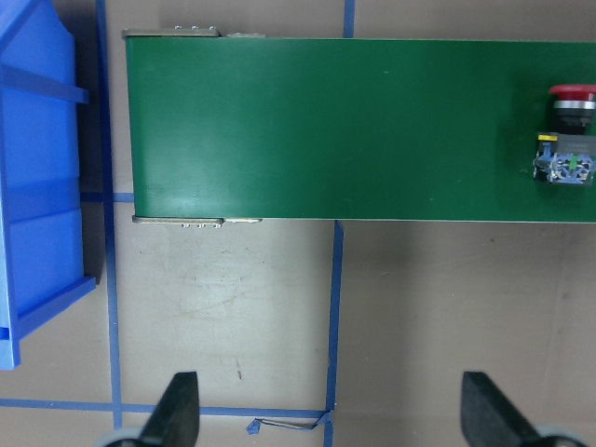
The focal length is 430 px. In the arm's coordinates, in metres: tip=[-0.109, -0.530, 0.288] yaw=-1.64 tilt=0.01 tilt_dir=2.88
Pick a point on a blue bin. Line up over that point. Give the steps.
Blue bin: pixel (42, 279)
Where the gripper would land: (314, 245)
Gap right in the picture ≈ -0.242 m
Gap up in the picture ≈ -0.011 m
Picture right, in the arm's axes = (cos(yaw), sin(yaw)) = (cos(-1.64), sin(-1.64)) = (-0.069, -0.998)
Picture up, in the arm's axes = (-sin(yaw), cos(yaw)) = (0.998, -0.069)
Move = gap right · picture right + gap up · picture up = -0.242 · (-0.069, -0.998) + (-0.011) · (0.998, -0.069) = (0.006, 0.242) m
Goal = tip + move = (-0.109, -0.530) + (0.006, 0.242) = (-0.103, -0.288) m
Length of the move = √(0.006² + 0.242²) = 0.242 m
Lined up before moving (within 0.02 m)? 0.242 ≥ 0.02, so no
